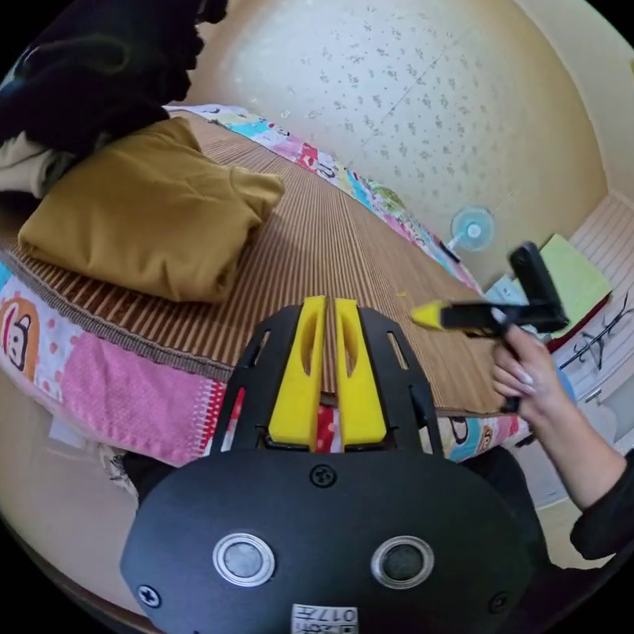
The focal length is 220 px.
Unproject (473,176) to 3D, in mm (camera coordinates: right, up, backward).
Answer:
(1243, 1121, -1254)

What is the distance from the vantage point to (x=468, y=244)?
140.8 cm

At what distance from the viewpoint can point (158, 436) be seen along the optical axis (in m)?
0.13

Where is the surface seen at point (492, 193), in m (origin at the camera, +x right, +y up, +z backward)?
(1.495, 1.049, -1.321)

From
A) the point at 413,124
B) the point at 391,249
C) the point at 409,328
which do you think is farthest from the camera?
the point at 413,124

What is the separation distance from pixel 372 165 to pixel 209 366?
5.481 feet

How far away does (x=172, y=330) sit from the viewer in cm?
16.7

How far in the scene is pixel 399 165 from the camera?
1298mm

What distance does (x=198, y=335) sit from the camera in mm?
180

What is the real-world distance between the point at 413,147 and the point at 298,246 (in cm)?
154.0

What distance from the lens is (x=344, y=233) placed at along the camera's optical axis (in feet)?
1.66

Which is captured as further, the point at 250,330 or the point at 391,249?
the point at 391,249

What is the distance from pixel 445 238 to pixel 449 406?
1867mm

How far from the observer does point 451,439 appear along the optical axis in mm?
262

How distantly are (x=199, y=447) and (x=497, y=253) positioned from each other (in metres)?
2.60

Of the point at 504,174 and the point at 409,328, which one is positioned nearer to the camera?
the point at 409,328

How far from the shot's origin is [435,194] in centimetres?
142.0

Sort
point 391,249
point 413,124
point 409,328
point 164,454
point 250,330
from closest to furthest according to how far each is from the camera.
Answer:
point 164,454 < point 250,330 < point 409,328 < point 391,249 < point 413,124

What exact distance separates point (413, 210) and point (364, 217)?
1.15m

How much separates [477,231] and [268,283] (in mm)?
1732

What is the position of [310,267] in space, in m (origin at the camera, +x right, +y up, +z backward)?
(-0.011, 0.076, -0.337)

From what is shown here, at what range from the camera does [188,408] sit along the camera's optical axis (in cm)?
14.8
